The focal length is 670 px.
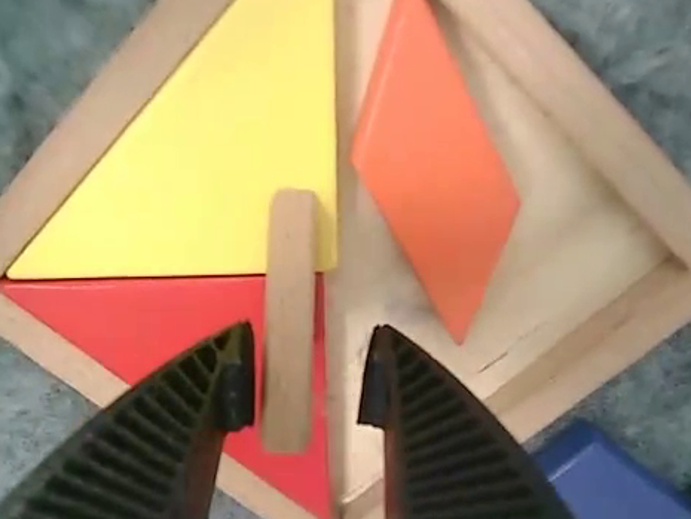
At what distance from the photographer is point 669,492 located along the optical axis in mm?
181

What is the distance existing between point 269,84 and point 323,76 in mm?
11

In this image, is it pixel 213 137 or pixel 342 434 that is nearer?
pixel 213 137

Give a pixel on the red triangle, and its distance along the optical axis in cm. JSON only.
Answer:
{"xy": [162, 321], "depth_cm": 15.2}

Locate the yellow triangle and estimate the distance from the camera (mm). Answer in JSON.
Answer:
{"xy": [192, 152], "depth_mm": 137}

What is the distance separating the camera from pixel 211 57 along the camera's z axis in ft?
0.424

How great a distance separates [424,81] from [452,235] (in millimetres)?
34

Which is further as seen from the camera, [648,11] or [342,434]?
[342,434]

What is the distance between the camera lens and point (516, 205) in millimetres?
147

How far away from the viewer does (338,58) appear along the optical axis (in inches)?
5.30

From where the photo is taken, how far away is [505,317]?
0.529 ft

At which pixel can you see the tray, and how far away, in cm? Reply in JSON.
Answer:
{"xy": [592, 137], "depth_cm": 14.1}

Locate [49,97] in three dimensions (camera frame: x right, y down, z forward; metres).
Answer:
(-0.061, -0.034, 0.135)

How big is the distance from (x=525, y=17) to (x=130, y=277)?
0.098 m

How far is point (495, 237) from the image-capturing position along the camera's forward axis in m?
0.149

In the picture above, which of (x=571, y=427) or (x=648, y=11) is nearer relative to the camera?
(x=648, y=11)

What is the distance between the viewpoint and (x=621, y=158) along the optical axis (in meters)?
0.143

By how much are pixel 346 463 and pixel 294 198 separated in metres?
0.077

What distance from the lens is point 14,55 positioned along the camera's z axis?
13.1 centimetres

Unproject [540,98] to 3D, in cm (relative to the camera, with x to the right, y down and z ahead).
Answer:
(3.8, -3.2, 13.7)
